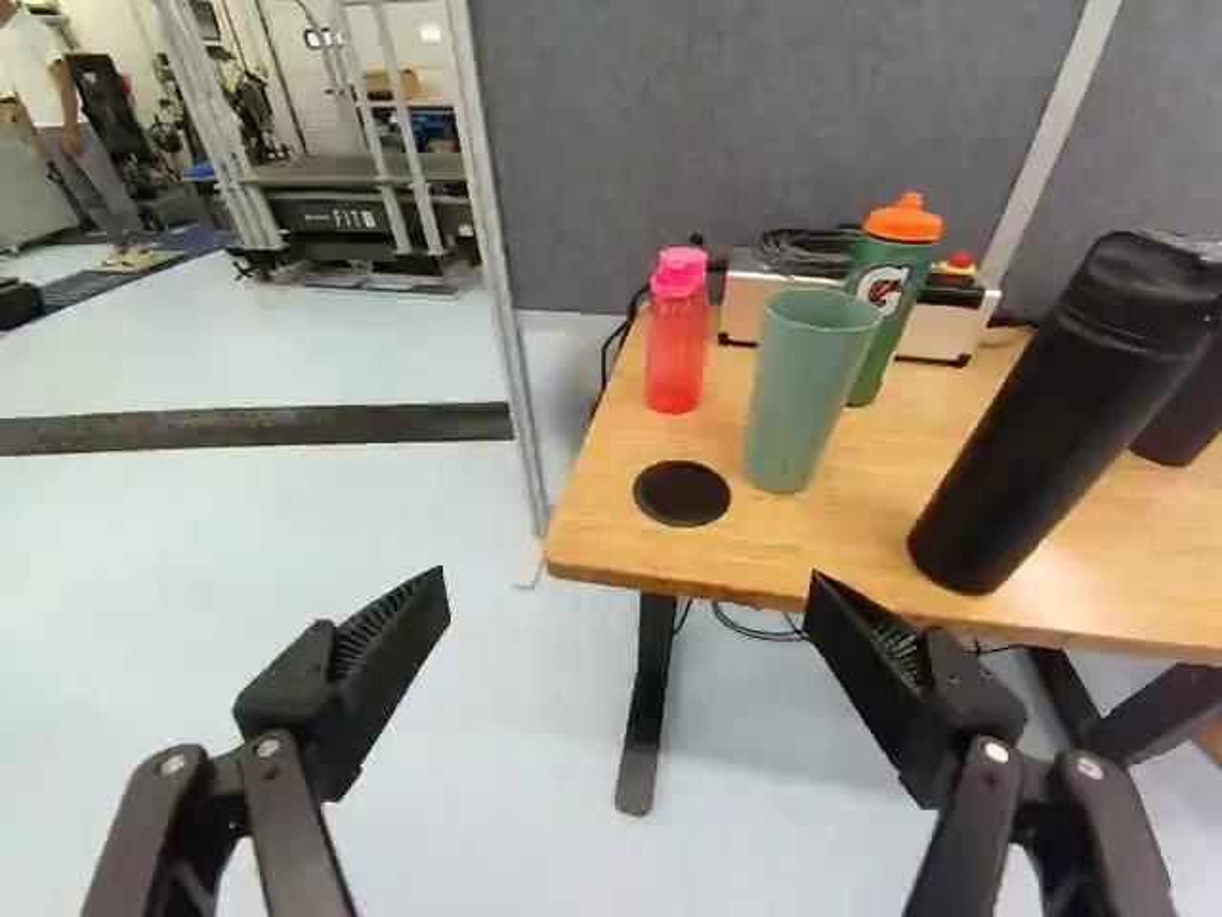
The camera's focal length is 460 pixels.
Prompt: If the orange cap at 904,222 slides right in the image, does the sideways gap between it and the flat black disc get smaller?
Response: No.

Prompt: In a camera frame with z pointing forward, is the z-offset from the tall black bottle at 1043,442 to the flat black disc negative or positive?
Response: Positive.

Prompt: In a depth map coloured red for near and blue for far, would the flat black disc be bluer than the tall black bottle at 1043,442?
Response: Yes.

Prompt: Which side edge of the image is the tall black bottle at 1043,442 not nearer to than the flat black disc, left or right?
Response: Left.

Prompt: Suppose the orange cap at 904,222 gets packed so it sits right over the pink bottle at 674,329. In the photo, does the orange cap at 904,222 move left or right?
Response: Left.

